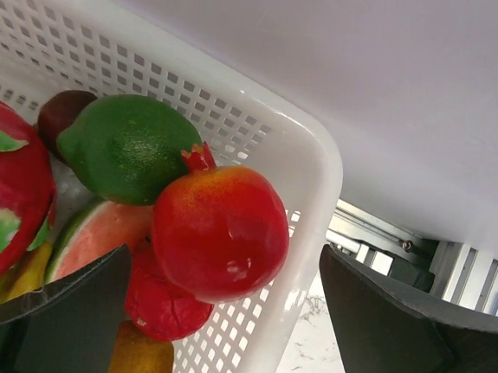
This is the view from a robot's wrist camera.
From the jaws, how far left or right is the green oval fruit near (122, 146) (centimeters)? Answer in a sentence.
Compared with the fingertips, the green oval fruit near (122, 146) sits off to the side by 5.5 centimeters to the left.
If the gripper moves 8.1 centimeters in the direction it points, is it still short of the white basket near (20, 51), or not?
yes
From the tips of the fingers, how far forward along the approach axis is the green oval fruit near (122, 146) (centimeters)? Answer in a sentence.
For the fingertips to be even with the green oval fruit near (122, 146), the arm must advance 6.3 centimeters.
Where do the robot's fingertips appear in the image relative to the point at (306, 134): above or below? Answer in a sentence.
In the image, the robot's fingertips are below the point at (306, 134).
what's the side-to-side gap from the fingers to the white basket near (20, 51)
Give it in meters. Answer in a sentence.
Lining my fingers up with the white basket near (20, 51) takes a sideways move of 0.136 meters to the left.
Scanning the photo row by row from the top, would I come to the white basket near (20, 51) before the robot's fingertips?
Yes.
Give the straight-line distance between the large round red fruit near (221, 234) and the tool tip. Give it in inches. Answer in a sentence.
The distance from the fingertips to the large round red fruit near (221, 234) is 0.5 inches.
